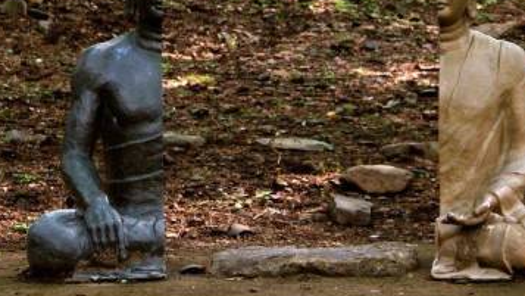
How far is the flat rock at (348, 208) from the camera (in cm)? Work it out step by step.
Endpoints: (328, 207), (372, 207)
Real size ≈ 25.2 cm
Apparent size = 372 − 328 = 44 px
Focal length ≈ 1210 px
Distance from the camera = focal length × real size / apparent size = 1210 × 25.2 / 44 = 693.0 cm
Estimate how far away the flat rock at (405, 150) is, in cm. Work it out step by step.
Endpoints: (381, 149), (428, 149)
Real size ≈ 31.7 cm
Apparent size = 428 − 381 = 47 px
Distance from the camera = focal length × real size / apparent size = 1210 × 31.7 / 47 = 816.1 cm
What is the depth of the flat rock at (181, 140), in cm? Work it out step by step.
Endpoints: (163, 138), (204, 140)
Real size ≈ 28.5 cm
Apparent size = √((204 − 163)² + (140 − 138)²) = 41 px
Distance from the camera = focal length × real size / apparent size = 1210 × 28.5 / 41 = 841.1 cm
